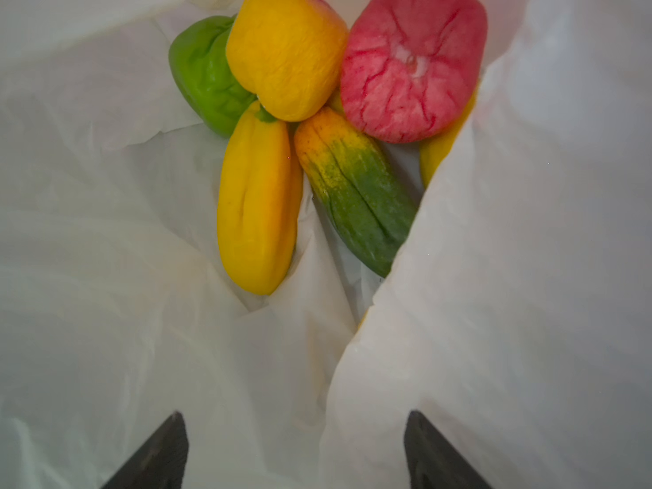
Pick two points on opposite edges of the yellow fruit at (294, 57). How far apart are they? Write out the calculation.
Real size ≈ 6.2 cm
Edge pixels: (226, 44), (340, 67)
Size in the image = √((340 - 226)² + (67 - 44)²) = 116 px
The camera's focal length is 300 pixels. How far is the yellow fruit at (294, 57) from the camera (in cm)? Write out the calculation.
Depth = focal length · real size / size in the image = 300 · 6.2 / 116 = 16.0 cm
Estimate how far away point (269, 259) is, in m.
0.184
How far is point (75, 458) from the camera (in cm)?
20.3
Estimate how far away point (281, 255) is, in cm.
19.0
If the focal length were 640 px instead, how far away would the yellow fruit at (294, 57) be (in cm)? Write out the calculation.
Depth = focal length · real size / size in the image = 640 · 6.2 / 116 = 34.2 cm
